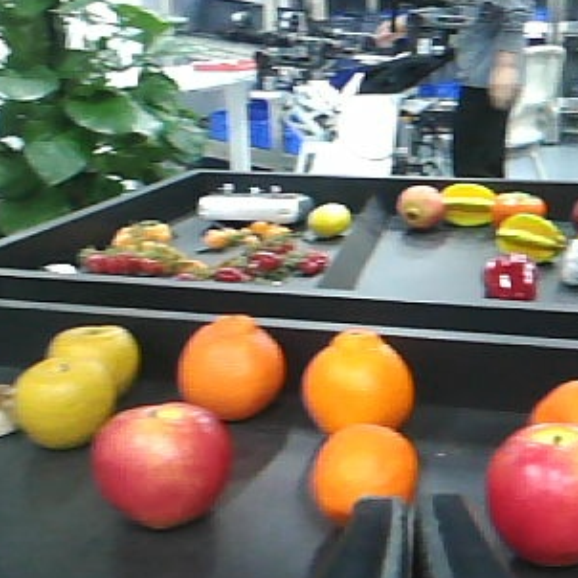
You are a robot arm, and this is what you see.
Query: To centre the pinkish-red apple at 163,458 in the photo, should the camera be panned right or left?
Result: left
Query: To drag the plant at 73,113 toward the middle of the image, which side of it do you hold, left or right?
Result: right
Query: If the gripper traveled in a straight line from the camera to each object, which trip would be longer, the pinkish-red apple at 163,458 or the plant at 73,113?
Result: the plant
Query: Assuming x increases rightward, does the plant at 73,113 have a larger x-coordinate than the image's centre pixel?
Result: no
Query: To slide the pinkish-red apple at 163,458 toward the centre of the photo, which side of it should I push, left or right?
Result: left
